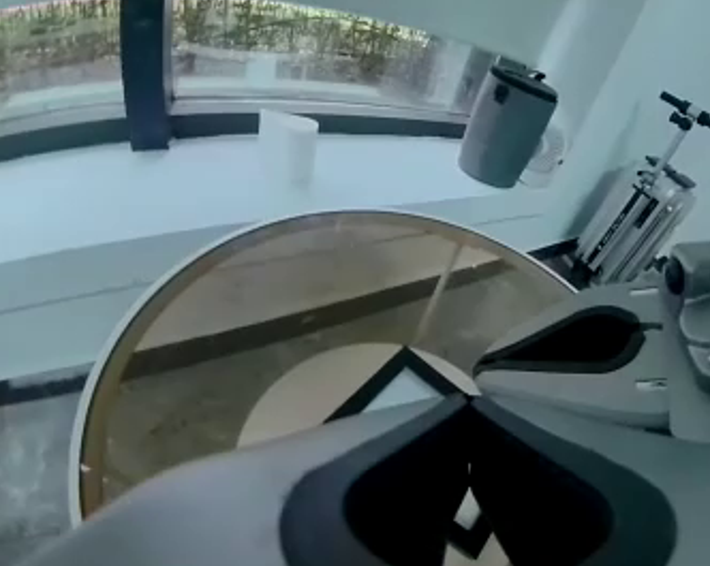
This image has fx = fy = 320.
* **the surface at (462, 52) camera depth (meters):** 0.882
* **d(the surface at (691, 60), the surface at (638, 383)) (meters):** 1.426
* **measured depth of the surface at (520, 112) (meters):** 0.631
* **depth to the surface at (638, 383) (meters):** 0.096
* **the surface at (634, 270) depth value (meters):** 0.861
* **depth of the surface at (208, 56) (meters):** 0.707
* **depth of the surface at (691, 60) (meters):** 0.563
